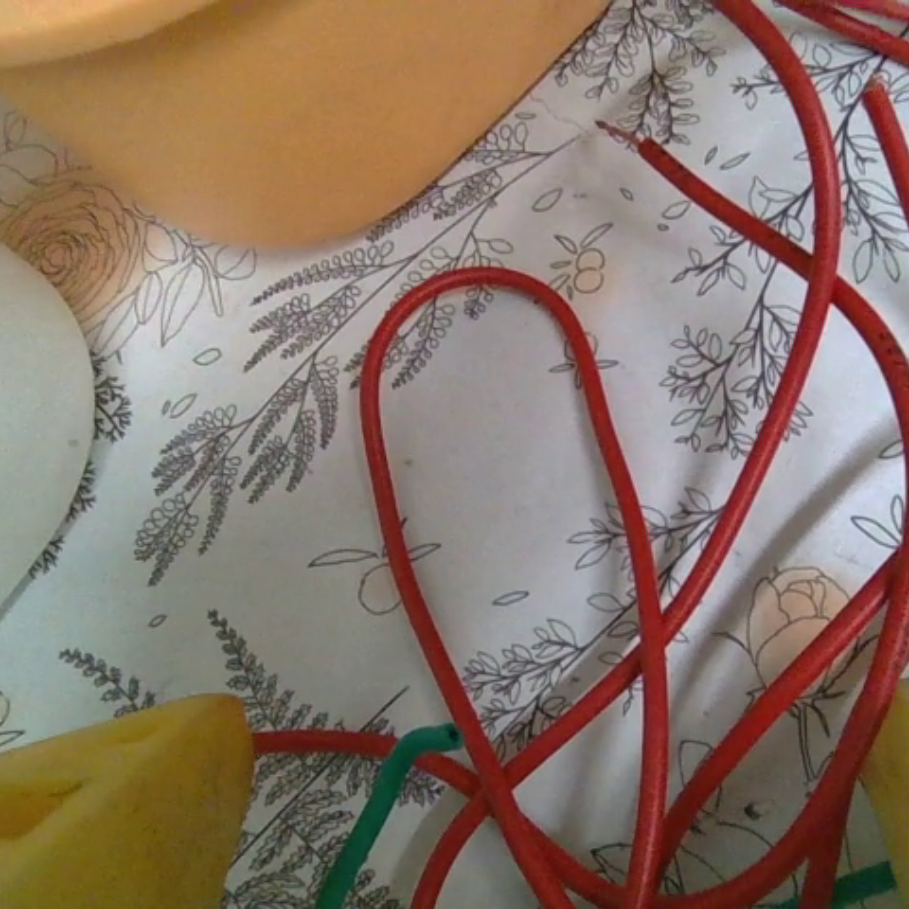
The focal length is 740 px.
What does the arm have to do, in the gripper's frame, to bring its fingertips to the orange tub located at 260,122 in millimetres? Just the number. Positive means right and up and forward.
[-40, +69, +41]
